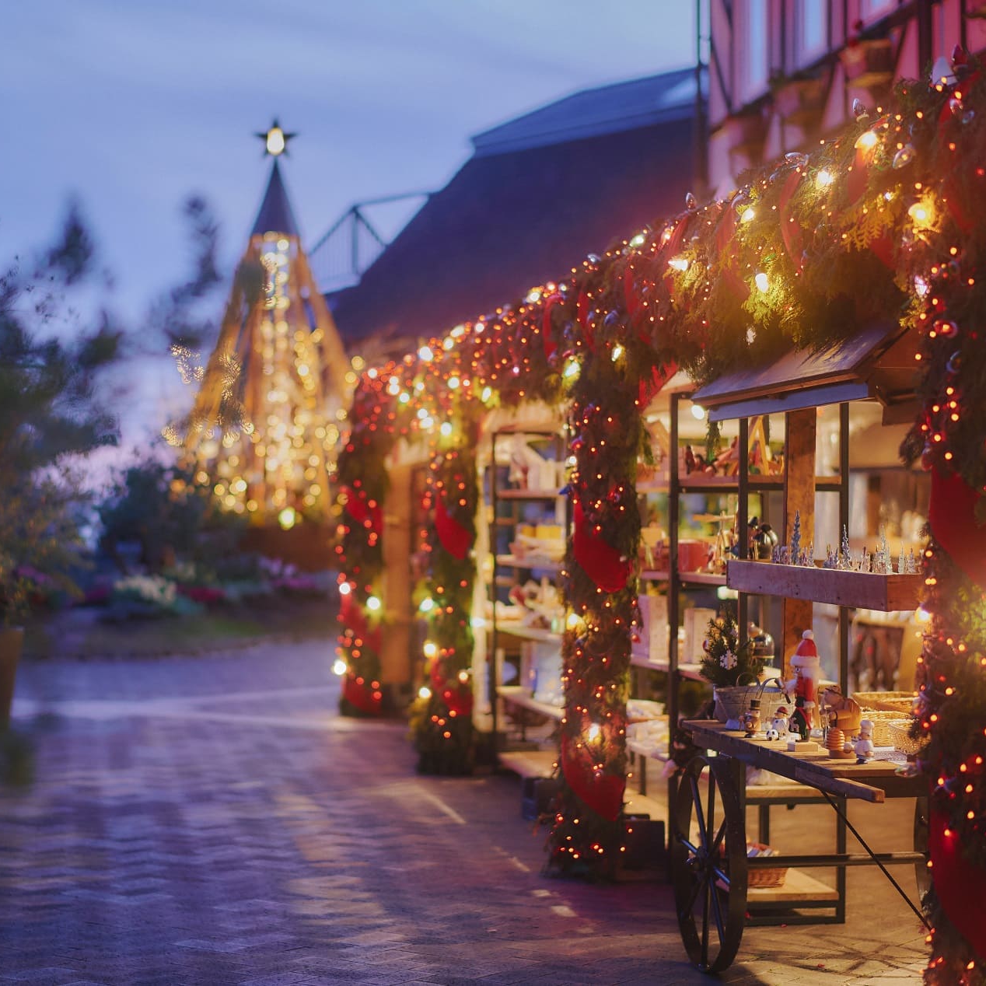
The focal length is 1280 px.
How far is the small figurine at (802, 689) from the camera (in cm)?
429.7
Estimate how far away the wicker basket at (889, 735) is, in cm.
411.3
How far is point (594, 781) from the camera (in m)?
5.660
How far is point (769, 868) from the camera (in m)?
4.828
